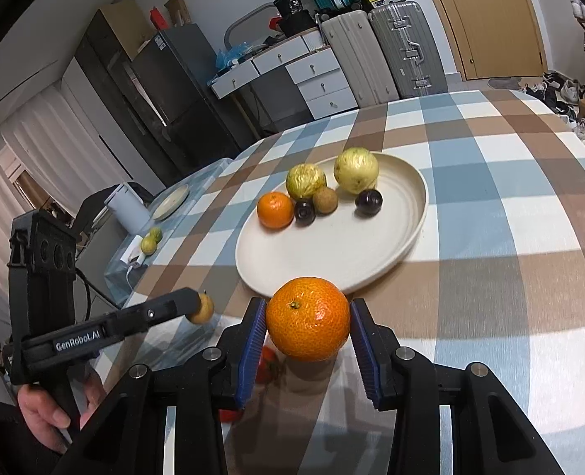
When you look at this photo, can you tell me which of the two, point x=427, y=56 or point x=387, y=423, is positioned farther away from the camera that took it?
Point x=427, y=56
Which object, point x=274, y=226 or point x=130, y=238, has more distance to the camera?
Point x=130, y=238
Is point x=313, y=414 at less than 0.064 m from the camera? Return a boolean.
False
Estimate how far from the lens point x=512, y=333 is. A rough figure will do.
0.10 m
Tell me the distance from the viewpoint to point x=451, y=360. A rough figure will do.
0.12 m
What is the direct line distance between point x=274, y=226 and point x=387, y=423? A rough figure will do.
0.22 m
